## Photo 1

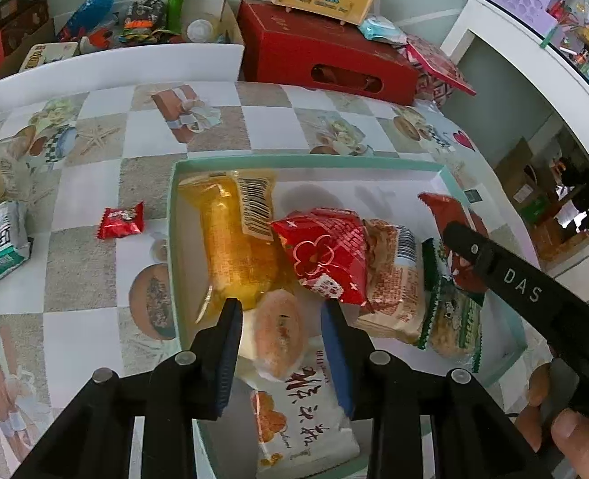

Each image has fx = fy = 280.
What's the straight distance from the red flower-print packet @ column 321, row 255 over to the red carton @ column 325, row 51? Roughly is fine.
Approx. 385mm
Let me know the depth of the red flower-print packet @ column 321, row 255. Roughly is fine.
Approx. 163mm
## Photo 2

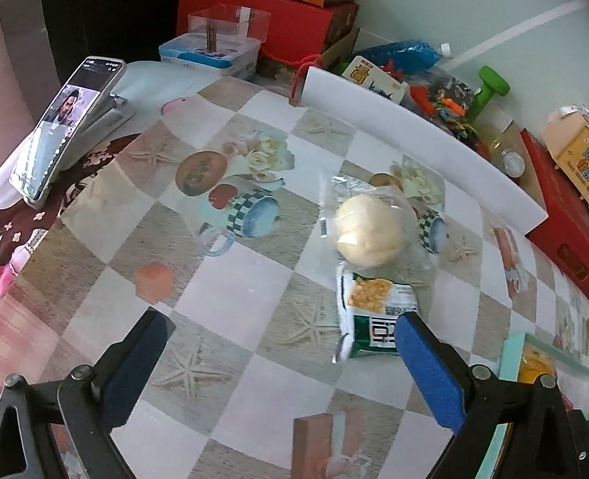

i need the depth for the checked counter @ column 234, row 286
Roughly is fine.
Approx. 191mm
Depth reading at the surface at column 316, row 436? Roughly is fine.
Approx. 152mm
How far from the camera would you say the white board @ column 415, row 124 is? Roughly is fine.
Approx. 301mm
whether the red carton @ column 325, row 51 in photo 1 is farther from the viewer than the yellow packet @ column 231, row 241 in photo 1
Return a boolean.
True
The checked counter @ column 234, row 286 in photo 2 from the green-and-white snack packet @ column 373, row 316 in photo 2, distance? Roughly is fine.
Approx. 98mm
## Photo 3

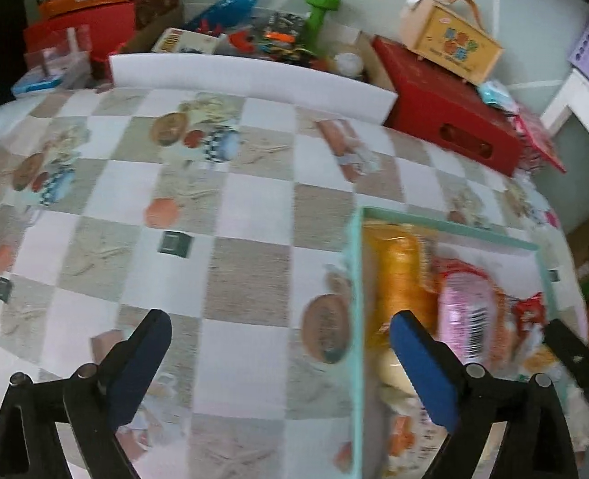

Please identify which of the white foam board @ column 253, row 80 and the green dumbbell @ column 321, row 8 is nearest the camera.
The white foam board
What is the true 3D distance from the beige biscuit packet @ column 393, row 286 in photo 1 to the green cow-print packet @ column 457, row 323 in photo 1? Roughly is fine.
Approx. 72mm
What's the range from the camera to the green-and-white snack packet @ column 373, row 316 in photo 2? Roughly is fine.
Approx. 175mm
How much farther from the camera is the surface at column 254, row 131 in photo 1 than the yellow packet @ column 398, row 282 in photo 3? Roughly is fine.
80mm
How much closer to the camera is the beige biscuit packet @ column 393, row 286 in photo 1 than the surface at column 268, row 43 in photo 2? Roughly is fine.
213mm
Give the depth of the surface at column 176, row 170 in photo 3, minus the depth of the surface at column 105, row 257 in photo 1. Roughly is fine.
67mm
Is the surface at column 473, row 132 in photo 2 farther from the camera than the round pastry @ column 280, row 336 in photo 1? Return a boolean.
True
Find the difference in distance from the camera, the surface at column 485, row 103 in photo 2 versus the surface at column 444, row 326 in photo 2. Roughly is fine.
Approx. 217mm
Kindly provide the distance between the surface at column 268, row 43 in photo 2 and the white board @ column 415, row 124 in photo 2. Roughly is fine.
Approx. 283mm
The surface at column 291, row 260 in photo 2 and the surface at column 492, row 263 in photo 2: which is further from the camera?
The surface at column 492, row 263 in photo 2
